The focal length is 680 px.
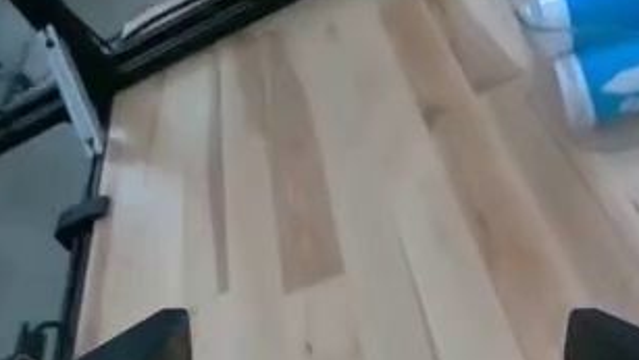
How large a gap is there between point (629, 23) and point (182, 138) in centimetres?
41.4

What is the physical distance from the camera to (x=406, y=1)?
2.165ft

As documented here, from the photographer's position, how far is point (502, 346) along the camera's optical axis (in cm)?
36.9

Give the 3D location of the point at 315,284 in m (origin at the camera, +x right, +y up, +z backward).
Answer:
(-0.003, -0.072, -0.461)

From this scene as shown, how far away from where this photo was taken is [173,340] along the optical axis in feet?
0.308

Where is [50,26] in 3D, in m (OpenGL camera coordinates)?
(-0.293, 0.167, -0.740)

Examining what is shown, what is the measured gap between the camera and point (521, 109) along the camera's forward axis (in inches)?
19.33

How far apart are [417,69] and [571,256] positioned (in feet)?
0.789

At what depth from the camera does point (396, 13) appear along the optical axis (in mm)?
653

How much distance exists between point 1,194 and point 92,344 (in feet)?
7.739

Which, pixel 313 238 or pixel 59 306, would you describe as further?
pixel 59 306

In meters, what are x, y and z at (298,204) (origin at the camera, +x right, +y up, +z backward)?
(-0.016, -0.020, -0.525)

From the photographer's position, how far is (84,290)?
1.874 feet

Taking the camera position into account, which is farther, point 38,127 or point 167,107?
point 38,127

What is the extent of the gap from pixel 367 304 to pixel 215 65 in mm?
400

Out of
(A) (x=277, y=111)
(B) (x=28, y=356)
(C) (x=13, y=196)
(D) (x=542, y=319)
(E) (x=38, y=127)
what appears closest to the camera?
(D) (x=542, y=319)

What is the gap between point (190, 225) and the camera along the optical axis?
0.566m

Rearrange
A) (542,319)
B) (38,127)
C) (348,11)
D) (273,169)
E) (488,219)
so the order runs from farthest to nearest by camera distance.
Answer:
(38,127) > (348,11) > (273,169) > (488,219) > (542,319)

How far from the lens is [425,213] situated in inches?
18.21

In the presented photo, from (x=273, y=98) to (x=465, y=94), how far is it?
0.636ft

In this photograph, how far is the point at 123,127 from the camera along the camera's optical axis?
73.8 centimetres

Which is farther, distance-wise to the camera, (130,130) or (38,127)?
(38,127)

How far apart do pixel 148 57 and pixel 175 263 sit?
33.5 cm
